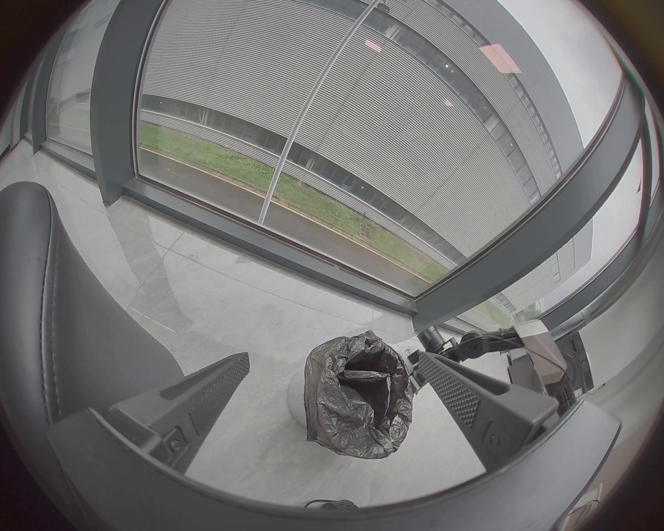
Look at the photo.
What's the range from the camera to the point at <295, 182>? 20.3 inches or so.
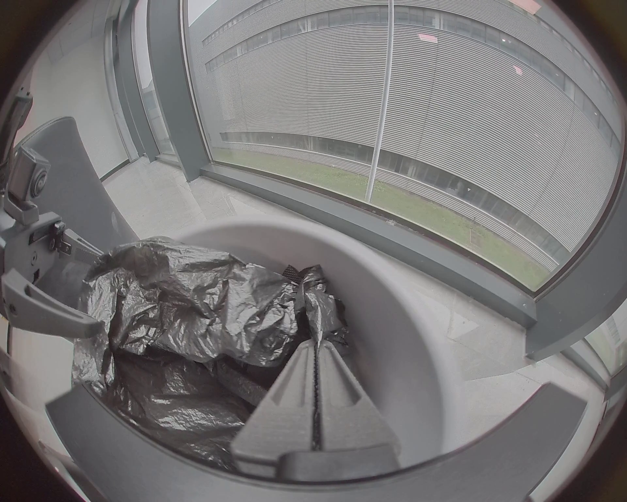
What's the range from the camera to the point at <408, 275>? 14.1 inches or so.
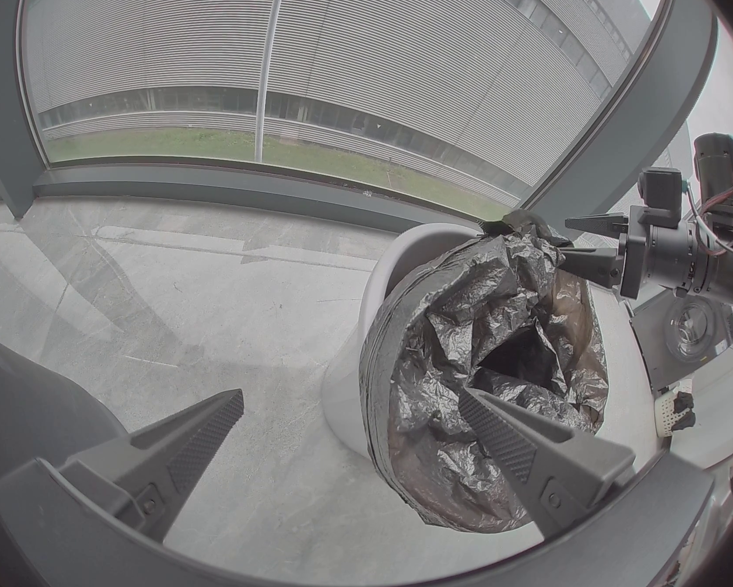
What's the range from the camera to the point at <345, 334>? 14.5 inches or so.
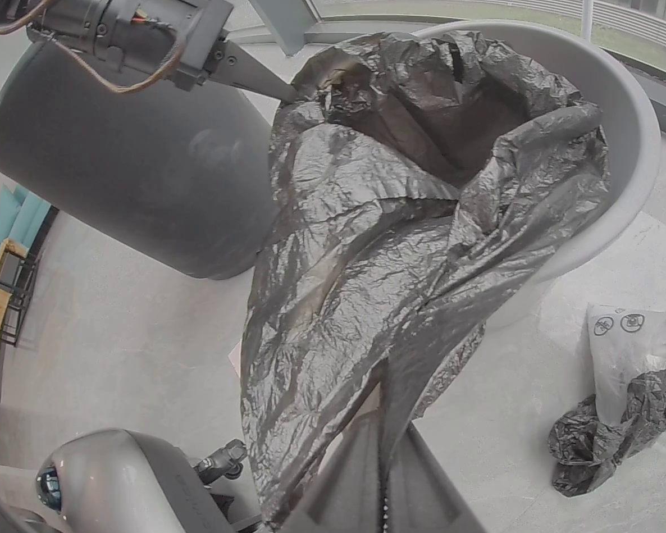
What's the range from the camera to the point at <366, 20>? 26.8 inches or so.
